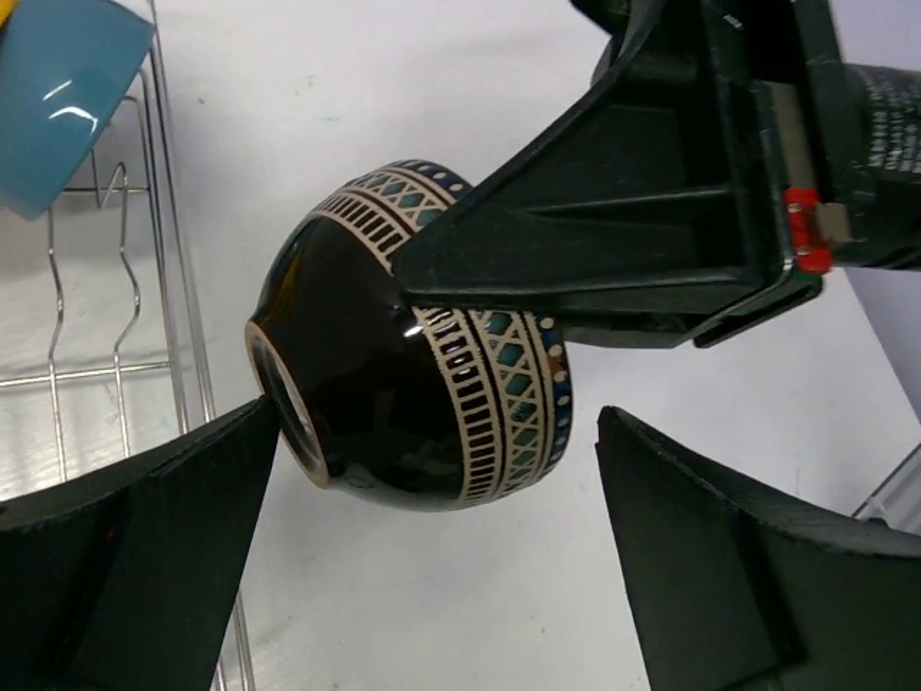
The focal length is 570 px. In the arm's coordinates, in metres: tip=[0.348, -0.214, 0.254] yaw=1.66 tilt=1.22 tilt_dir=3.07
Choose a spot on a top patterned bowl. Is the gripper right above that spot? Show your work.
Top patterned bowl: at (436, 409)
Going straight down, the gripper lands at: (436, 416)
Offset right in the image ~ -0.005 m
Offset up in the image ~ -0.002 m
Image right, in the arm's axes = (cos(yaw), sin(yaw)) = (cos(1.66), sin(1.66)) = (-0.089, 0.996)
Image up, in the arm's axes = (-sin(yaw), cos(yaw)) = (-0.996, -0.089)
Move = offset right * image right + offset up * image up = -0.005 * (-0.089, 0.996) + (-0.002) * (-0.996, -0.089) = (0.002, -0.005) m
New position = tip + move = (0.348, -0.214) + (0.002, -0.005) = (0.350, -0.219) m
Length of the move = sqrt(0.002**2 + (-0.005)**2) = 0.005 m
Lined up (within 0.02 m)? 0.005 < 0.02, so yes
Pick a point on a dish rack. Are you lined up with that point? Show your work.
Dish rack: at (104, 366)
Going straight down, the gripper lands at: (436, 416)
Offset right in the image ~ -0.117 m
Offset up in the image ~ 0.058 m
Image right, in the arm's axes = (cos(yaw), sin(yaw)) = (cos(1.66), sin(1.66)) = (-0.089, 0.996)
Image up, in the arm's axes = (-sin(yaw), cos(yaw)) = (-0.996, -0.089)
Move = offset right * image right + offset up * image up = -0.117 * (-0.089, 0.996) + 0.058 * (-0.996, -0.089) = (-0.047, -0.122) m
New position = tip + move = (0.348, -0.214) + (-0.047, -0.122) = (0.301, -0.336) m
Length of the move = sqrt((-0.047)**2 + (-0.122)**2) = 0.131 m
Lined up (within 0.02 m)? 0.131 >= 0.02, so no
